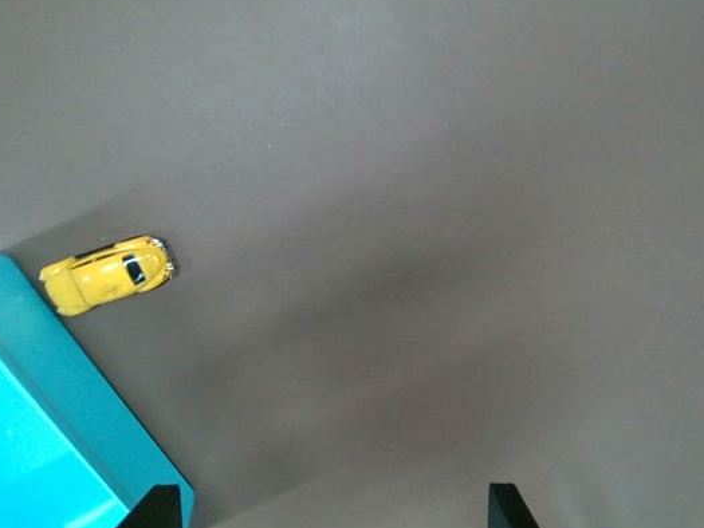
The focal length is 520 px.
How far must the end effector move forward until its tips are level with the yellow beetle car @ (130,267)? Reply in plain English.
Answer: The yellow beetle car @ (130,267) is 27.8 cm ahead.
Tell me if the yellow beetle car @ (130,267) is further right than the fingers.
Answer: nope
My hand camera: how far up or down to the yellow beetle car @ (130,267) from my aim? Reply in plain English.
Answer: Offset is 6.3 cm up.
